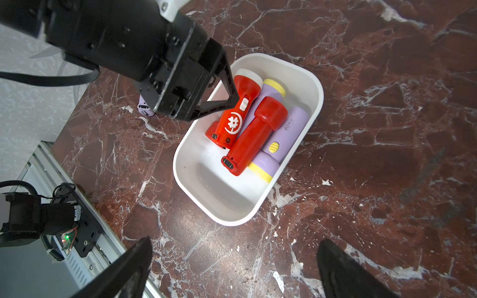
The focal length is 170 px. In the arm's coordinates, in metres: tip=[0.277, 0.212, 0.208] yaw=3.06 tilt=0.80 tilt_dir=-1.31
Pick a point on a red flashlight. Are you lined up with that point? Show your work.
Red flashlight: at (270, 112)
Spot straight below the gripper: (272, 216)
Offset right in the image ≈ 0.014 m
Offset up in the image ≈ 0.141 m
Image right, in the arm's axes = (cos(yaw), sin(yaw)) = (cos(3.06), sin(3.06)) = (-0.997, 0.082)
Image up, in the arm's axes = (-sin(yaw), cos(yaw)) = (-0.082, -0.997)
Move = offset right × image right + offset up × image up = 0.014 × (-0.997, 0.082) + 0.141 × (-0.082, -0.997) = (-0.026, -0.139) m
New position = tip + move = (0.277, 0.212) + (-0.026, -0.139) = (0.251, 0.073) m
Length of the move = √((-0.026)² + (-0.139)²) = 0.141 m
Lined up (within 0.02 m)? 0.141 ≥ 0.02, so no
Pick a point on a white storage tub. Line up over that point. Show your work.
White storage tub: at (229, 197)
Spot straight below the gripper: (272, 216)
Offset right in the image ≈ -0.075 m
Offset up in the image ≈ 0.030 m
Image right, in the arm's axes = (cos(yaw), sin(yaw)) = (cos(3.06), sin(3.06)) = (-0.997, 0.082)
Image up, in the arm's axes = (-sin(yaw), cos(yaw)) = (-0.082, -0.997)
Move = offset right × image right + offset up × image up = -0.075 × (-0.997, 0.082) + 0.030 × (-0.082, -0.997) = (0.072, -0.036) m
New position = tip + move = (0.277, 0.212) + (0.072, -0.036) = (0.349, 0.176) m
Length of the move = √(0.072² + (-0.036)²) = 0.080 m
Lined up before the move (within 0.02 m)? 0.080 ≥ 0.02, so no
